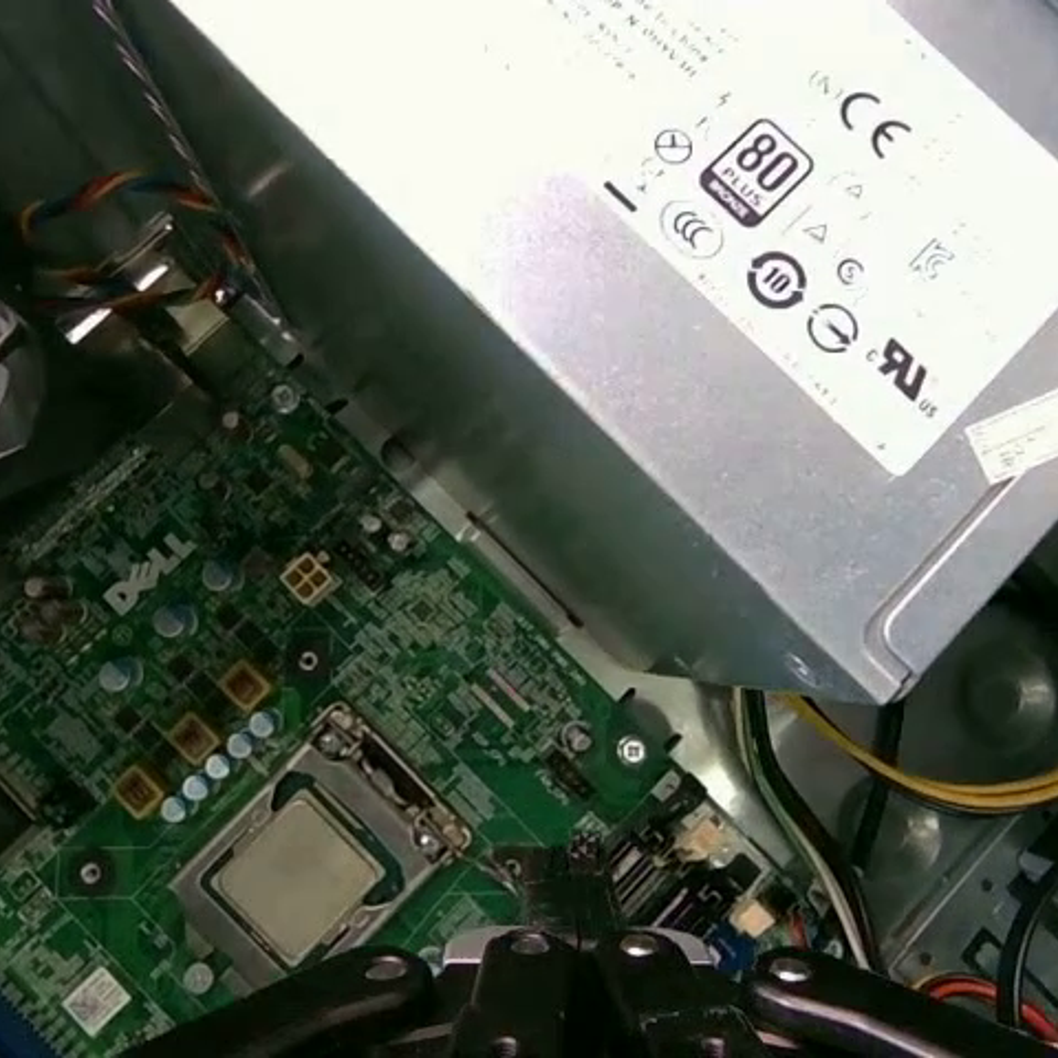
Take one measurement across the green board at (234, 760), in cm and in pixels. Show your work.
True size ≈ 15.9 cm
Opposite edges: (0, 986), (459, 545)
Apparent size = √((459 − 0)² + (986 − 545)²) = 637 px
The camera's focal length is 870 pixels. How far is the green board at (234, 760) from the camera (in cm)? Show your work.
Depth = focal length × true size ÷ apparent size = 870 × 15.9 ÷ 637 = 21.7 cm
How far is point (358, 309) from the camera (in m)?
0.15
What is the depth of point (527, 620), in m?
0.23
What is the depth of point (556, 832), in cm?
22.8
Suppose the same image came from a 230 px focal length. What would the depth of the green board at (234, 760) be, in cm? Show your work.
Depth = focal length × true size ÷ apparent size = 230 × 15.9 ÷ 637 = 5.7 cm
